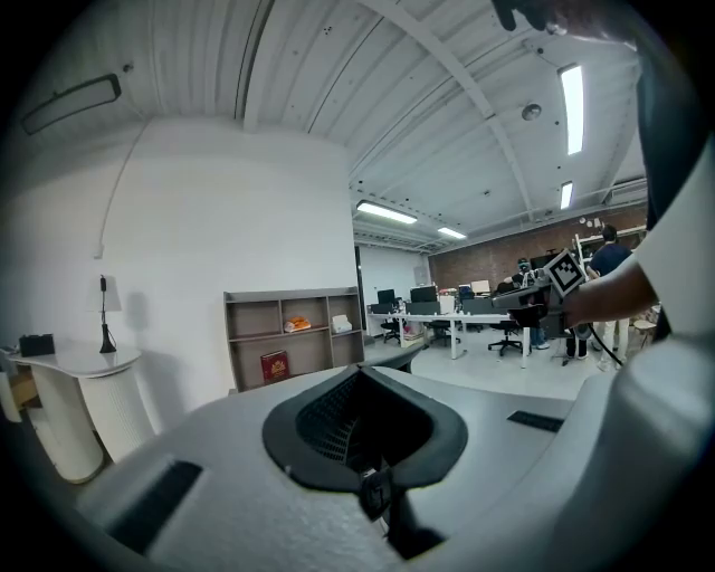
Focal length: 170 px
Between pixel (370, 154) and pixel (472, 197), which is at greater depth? pixel (472, 197)
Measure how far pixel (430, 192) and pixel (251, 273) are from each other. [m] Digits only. 2.97
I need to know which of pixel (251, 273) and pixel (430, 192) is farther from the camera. pixel (430, 192)
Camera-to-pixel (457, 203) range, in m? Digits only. 3.00
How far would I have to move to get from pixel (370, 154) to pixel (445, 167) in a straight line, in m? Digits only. 1.11
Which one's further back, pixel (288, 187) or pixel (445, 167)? pixel (445, 167)
